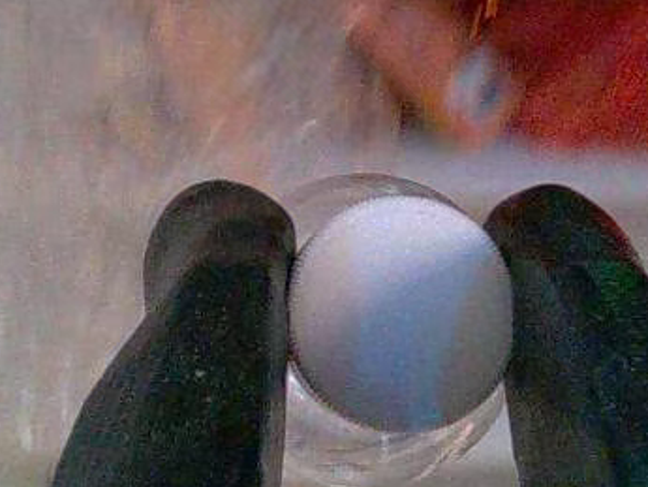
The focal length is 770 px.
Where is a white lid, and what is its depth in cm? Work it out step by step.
Pixel: (399, 294)
Edge pixels: (401, 196), (401, 431)
Size in the image = 431 - 196 = 235 px
Physical size ≈ 2.6 cm
Distance from the camera = focal length · physical size / size in the image = 770 · 2.6 / 235 = 8.5 cm
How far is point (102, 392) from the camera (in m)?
0.066
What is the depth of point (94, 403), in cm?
6.5
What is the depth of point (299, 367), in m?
0.086
